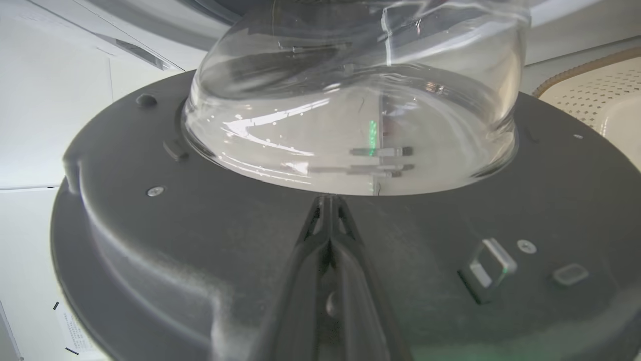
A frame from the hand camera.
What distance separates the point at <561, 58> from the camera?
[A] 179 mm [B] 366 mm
B
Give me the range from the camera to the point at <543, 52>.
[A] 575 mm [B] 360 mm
B
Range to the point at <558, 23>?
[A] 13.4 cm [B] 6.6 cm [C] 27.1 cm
C
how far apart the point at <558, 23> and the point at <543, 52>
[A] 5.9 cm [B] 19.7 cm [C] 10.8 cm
C
